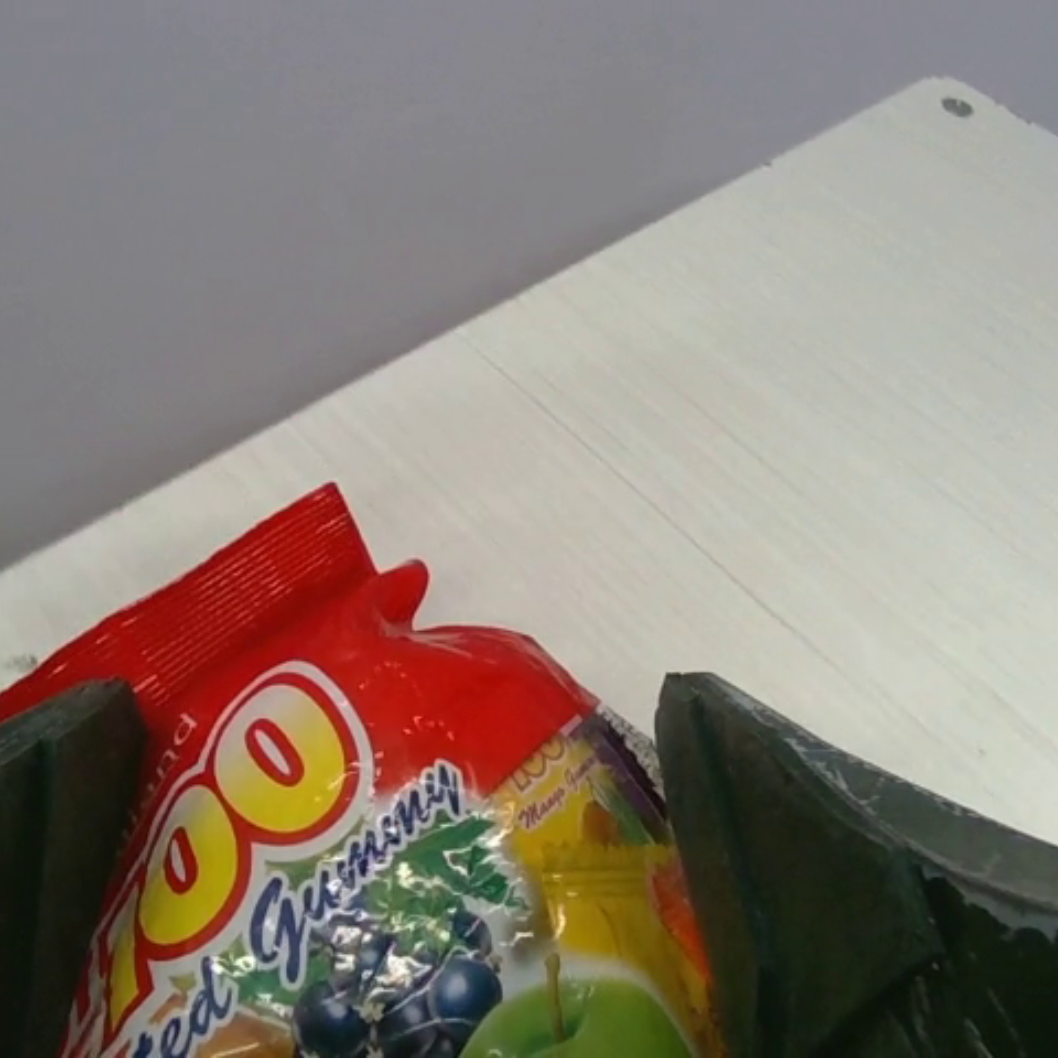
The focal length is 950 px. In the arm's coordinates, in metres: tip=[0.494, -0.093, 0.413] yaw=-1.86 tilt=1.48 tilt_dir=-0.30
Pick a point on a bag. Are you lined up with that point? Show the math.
Bag: pixel (276, 664)
Spot straight below the gripper: (401, 697)
Error right in the picture ≈ -0.019 m
Error up in the picture ≈ 0.002 m
Picture right, in the arm's axes = (cos(yaw), sin(yaw)) = (cos(-1.86), sin(-1.86)) = (-0.285, -0.958)
Picture up, in the arm's axes = (-sin(yaw), cos(yaw)) = (0.958, -0.285)
Move = error right * picture right + error up * picture up = -0.019 * (-0.285, -0.958) + 0.002 * (0.958, -0.285) = (0.007, 0.018) m
Goal = tip + move = (0.494, -0.093) + (0.007, 0.018) = (0.501, -0.075) m
Distance to move = sqrt(0.007^2 + 0.018^2) = 0.019 m
Lined up (within 0.02 m)? 0.019 < 0.02, so yes
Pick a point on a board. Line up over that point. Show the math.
Board: pixel (869, 375)
Spot straight below the gripper: (401, 697)
Error right in the picture ≈ 0.134 m
Error up in the picture ≈ 0.132 m
Picture right, in the arm's axes = (cos(yaw), sin(yaw)) = (cos(-1.86), sin(-1.86)) = (-0.285, -0.958)
Picture up, in the arm's axes = (-sin(yaw), cos(yaw)) = (0.958, -0.285)
Move = error right * picture right + error up * picture up = 0.134 * (-0.285, -0.958) + 0.132 * (0.958, -0.285) = (0.088, -0.166) m
Goal = tip + move = (0.494, -0.093) + (0.088, -0.166) = (0.582, -0.259) m
Distance to move = sqrt(0.088^2 + (-0.166)^2) = 0.188 m
Lined up already (within 0.02 m)? 0.188 >= 0.02, so no
